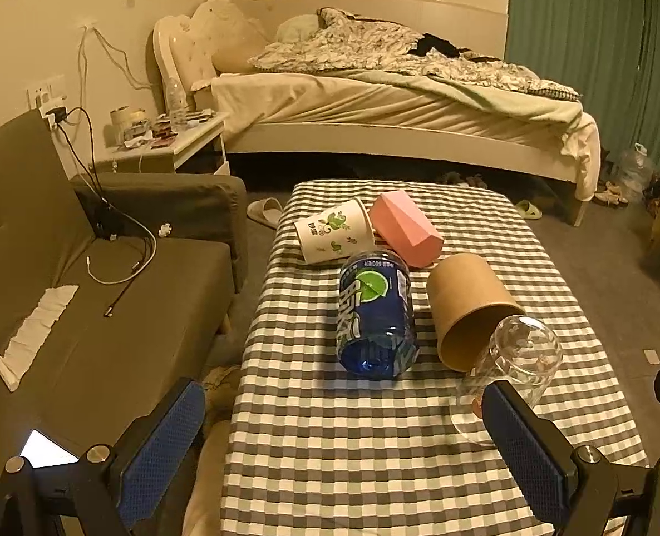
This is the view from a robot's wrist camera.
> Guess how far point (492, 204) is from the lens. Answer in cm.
53.9
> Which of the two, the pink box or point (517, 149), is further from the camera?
point (517, 149)
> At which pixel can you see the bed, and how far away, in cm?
(388, 105), 128.9cm
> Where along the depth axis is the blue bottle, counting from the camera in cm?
26.5
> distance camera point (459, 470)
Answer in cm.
21.5
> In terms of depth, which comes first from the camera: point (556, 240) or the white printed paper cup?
white printed paper cup
